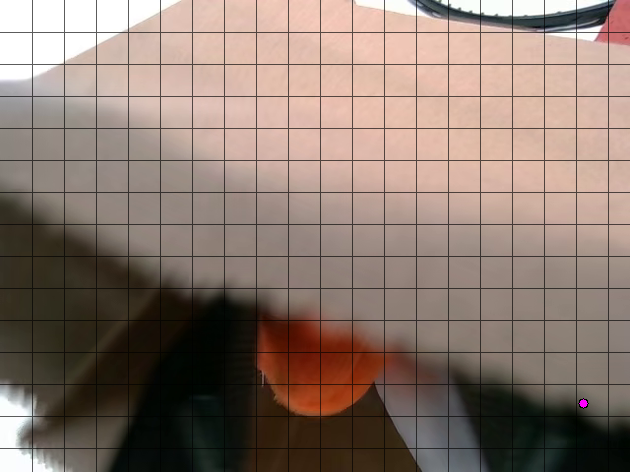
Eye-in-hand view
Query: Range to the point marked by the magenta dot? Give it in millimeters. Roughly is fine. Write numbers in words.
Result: Sixty-seven millimetres.
